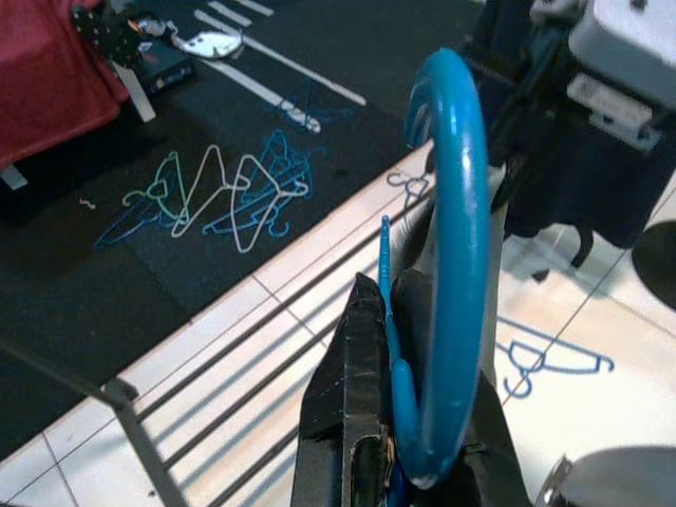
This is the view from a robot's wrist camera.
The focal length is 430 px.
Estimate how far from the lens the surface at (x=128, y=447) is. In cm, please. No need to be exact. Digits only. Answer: 84
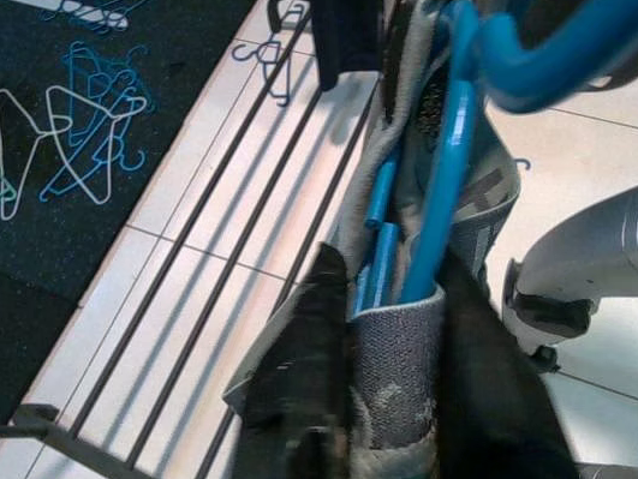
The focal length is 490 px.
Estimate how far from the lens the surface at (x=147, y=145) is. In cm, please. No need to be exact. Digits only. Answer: 108
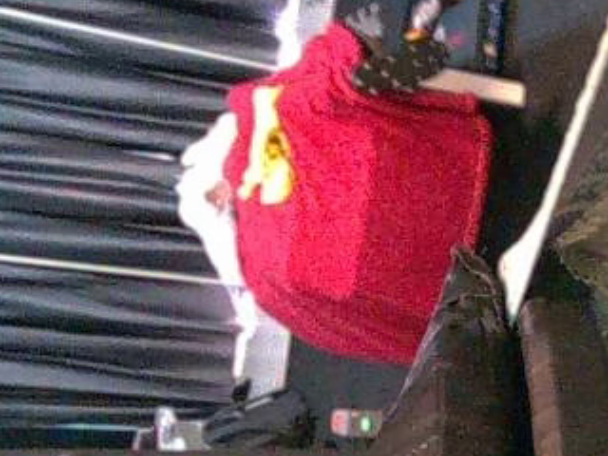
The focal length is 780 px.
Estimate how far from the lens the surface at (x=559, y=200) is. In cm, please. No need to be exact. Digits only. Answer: 9
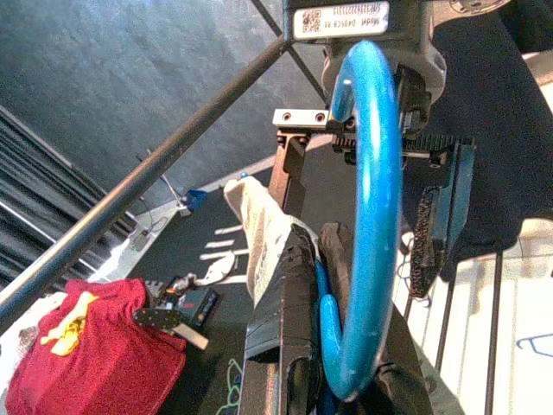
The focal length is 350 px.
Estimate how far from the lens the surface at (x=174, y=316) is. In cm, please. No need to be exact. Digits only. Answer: 124
